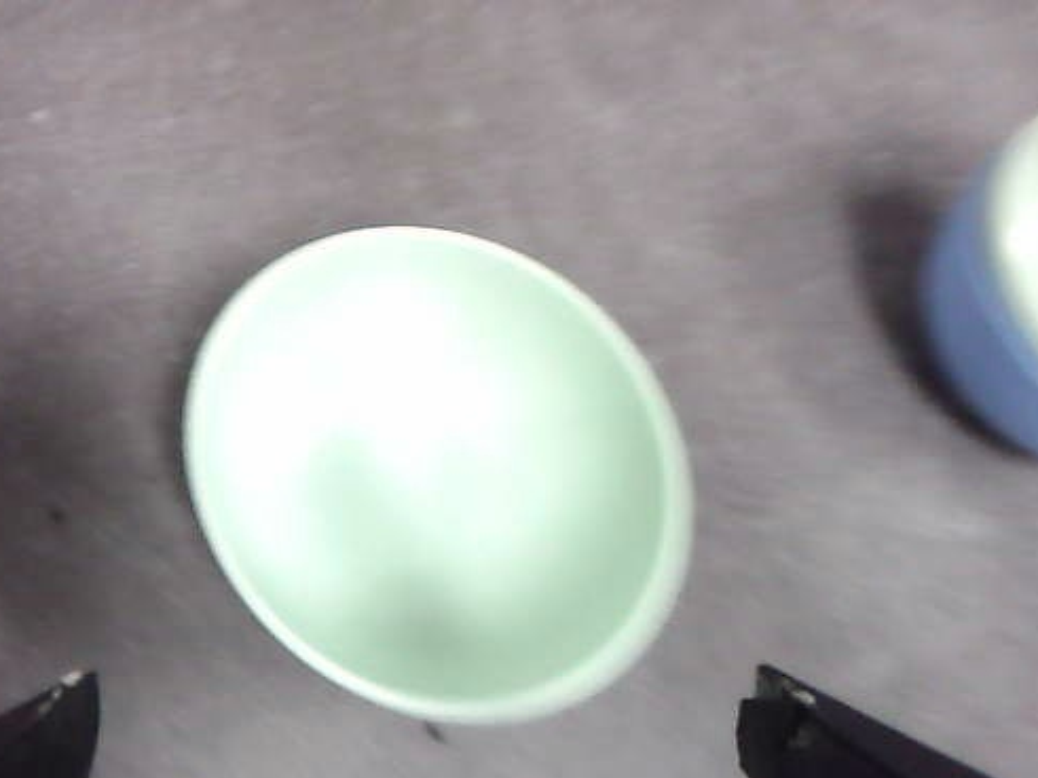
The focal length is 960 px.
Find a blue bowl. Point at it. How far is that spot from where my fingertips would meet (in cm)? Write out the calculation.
Where the fingertips would meet: pixel (425, 702), depth ≈ 13.3 cm
Blue bowl: pixel (986, 341), depth ≈ 34.5 cm
Forward = object depth - fingertip depth = 34.5 - 13.3 = 21.2 cm
Right of the fingertips ≈ 20.0 cm
Down from the fingertips ≈ -8.7 cm
Total distance = sqrt(forward^2 + right^2 + down^2) = sqrt(21.2^2 + 20.0^2 + (-8.7)^2) = 30.4 cm
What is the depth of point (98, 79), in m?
0.328
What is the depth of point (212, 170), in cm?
32.8
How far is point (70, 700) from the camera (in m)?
0.121
